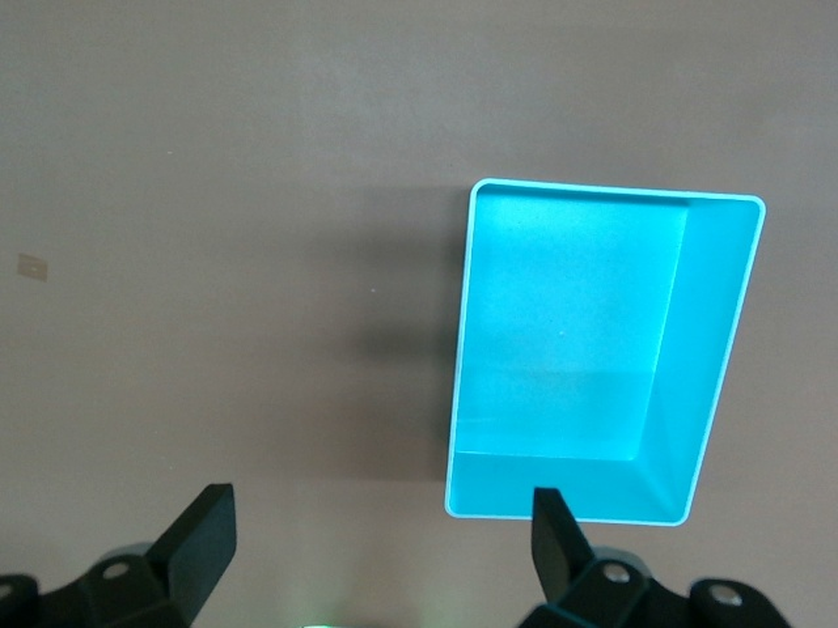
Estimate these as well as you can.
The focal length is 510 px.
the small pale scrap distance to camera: 20.4 inches
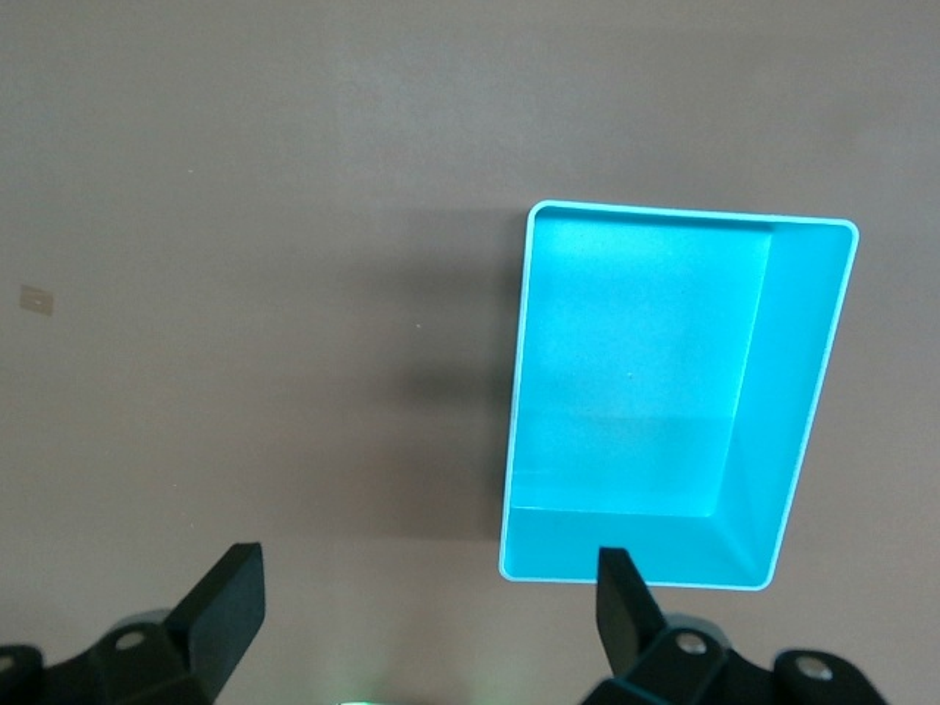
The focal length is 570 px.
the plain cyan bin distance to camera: 20.9 inches
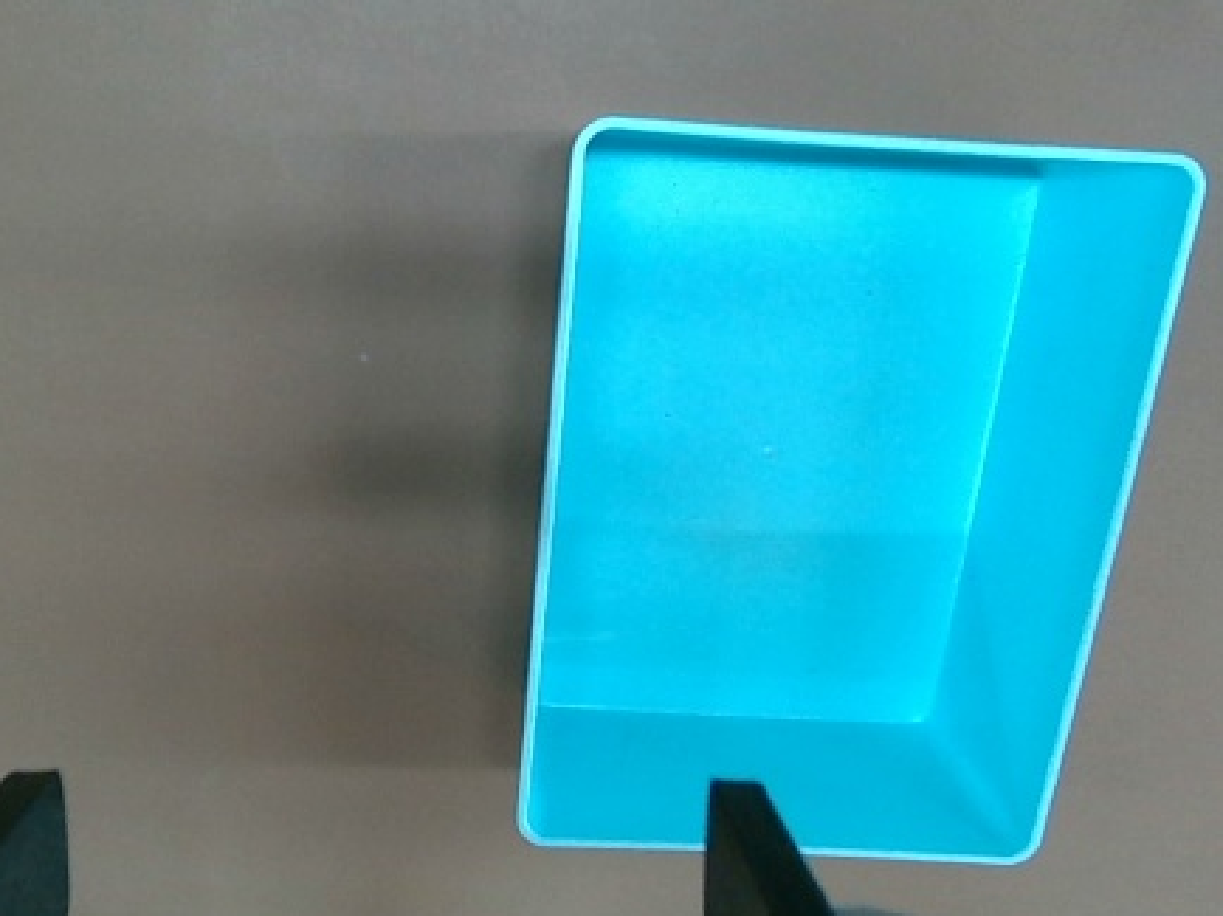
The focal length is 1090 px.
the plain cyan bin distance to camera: 20.9 inches
